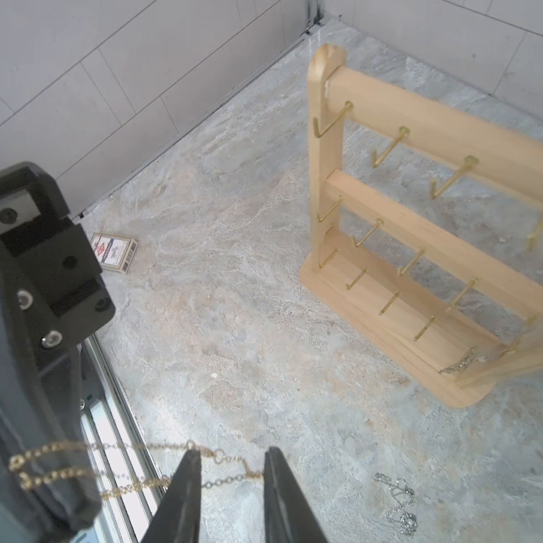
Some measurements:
Give the lateral move that would center the gripper on the pale wooden stand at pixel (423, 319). Tell me briefly.
Answer: Best guess: 19.9 cm to the right.
In gripper-forward terms, how far away is the pale wooden stand from the tips? Answer in a sentence.
Answer: That'd be 20.9 cm.
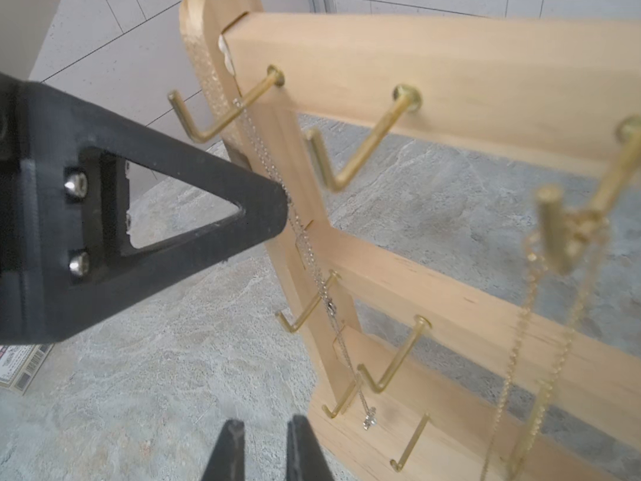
Give the lateral move that would center the gripper on the gold hook at pixel (408, 99). Tell me briefly.
Answer: Best guess: 3.1 cm to the right.
In gripper-forward terms, how far away is the gold hook at pixel (408, 99) from the tips? Answer in a sentence.
Answer: That'd be 2.4 cm.
